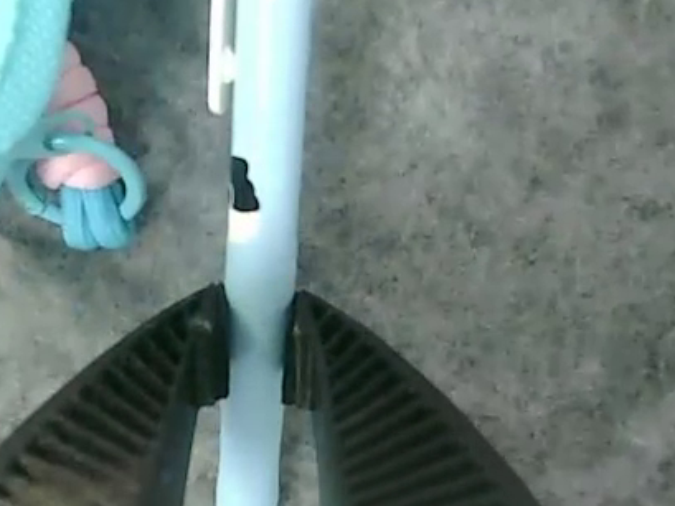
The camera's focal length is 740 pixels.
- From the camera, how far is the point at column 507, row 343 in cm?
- around 14.7 cm
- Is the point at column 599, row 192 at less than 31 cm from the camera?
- yes
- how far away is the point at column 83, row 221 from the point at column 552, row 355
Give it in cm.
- around 9.2 cm
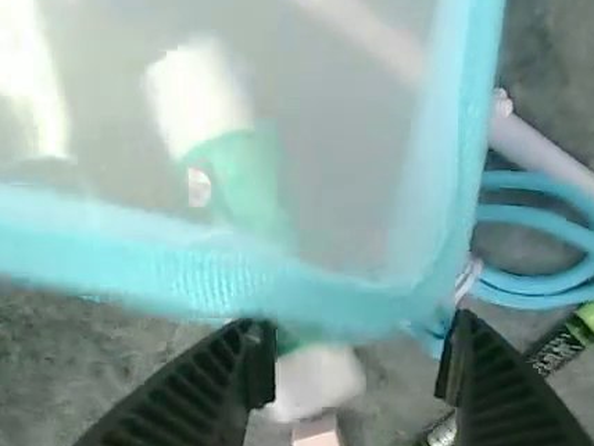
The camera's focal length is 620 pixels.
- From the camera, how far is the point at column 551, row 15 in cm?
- around 20.1 cm
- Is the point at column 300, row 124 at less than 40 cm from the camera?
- yes
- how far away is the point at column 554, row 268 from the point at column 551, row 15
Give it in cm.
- around 8.5 cm
